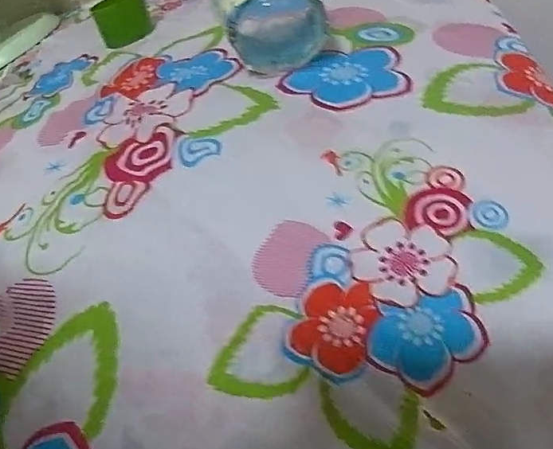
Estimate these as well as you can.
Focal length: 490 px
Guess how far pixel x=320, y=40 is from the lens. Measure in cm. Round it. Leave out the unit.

30

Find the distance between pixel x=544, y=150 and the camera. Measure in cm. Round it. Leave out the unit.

21

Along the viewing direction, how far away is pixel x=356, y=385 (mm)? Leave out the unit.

148

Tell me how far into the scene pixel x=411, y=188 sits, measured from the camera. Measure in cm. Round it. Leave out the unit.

21

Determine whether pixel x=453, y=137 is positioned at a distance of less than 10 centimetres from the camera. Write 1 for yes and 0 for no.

0

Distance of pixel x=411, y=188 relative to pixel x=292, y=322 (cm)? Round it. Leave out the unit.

8

